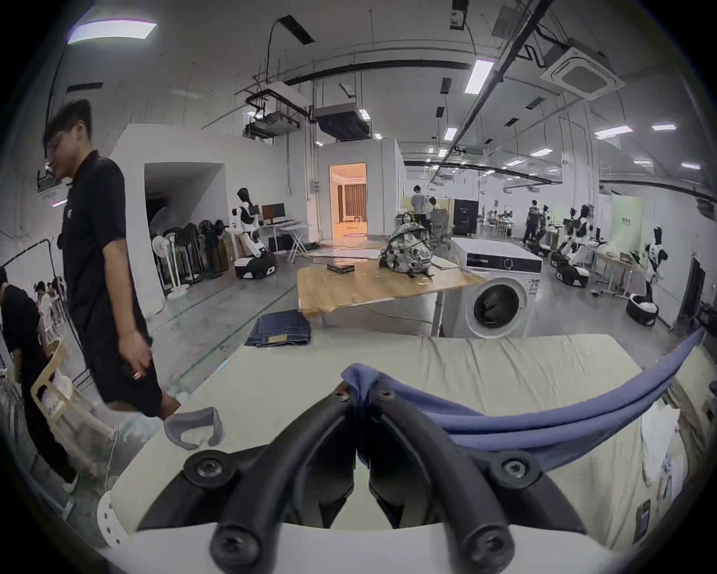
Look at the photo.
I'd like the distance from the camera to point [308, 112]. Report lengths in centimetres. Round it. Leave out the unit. 426
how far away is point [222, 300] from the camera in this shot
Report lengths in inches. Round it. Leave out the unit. 104
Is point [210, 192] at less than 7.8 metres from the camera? yes
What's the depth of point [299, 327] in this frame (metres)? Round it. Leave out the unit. 0.89
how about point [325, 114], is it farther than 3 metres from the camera yes
